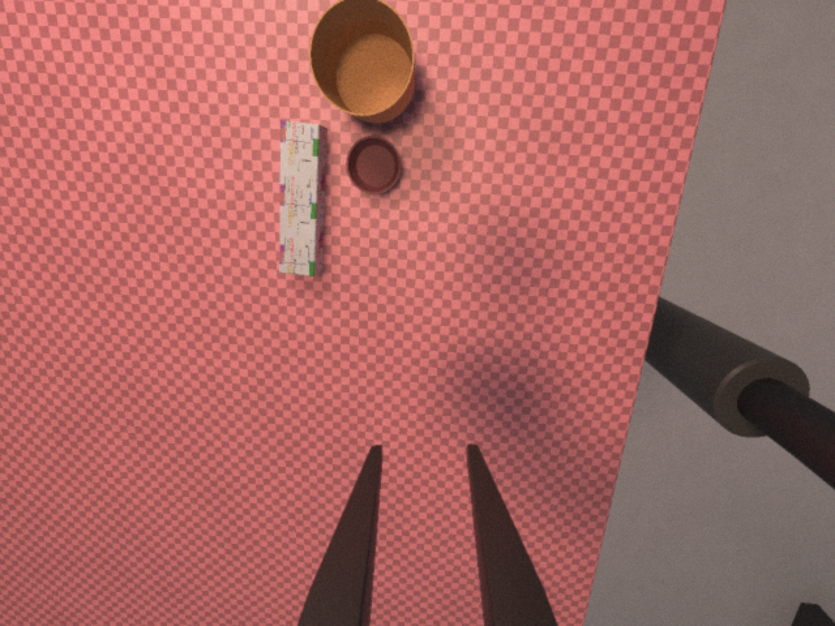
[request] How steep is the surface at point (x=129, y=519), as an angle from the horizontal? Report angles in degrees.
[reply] 0
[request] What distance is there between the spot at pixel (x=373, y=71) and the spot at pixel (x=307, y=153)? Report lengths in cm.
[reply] 9
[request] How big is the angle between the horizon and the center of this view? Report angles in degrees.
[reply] 73
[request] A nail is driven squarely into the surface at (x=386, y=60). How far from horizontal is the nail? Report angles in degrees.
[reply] 90
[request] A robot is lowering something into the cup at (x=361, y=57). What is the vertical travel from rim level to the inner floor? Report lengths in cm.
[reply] 6
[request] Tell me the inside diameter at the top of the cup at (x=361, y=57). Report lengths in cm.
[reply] 8
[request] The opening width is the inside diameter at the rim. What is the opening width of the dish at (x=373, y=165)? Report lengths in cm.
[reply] 5
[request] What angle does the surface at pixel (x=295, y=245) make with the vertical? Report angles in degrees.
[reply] 90
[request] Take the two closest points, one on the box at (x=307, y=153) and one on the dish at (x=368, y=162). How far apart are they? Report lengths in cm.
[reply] 2
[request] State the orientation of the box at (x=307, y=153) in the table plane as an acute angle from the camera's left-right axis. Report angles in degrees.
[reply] 84
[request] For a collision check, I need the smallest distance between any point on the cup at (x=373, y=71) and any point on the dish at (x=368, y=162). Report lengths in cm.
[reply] 1
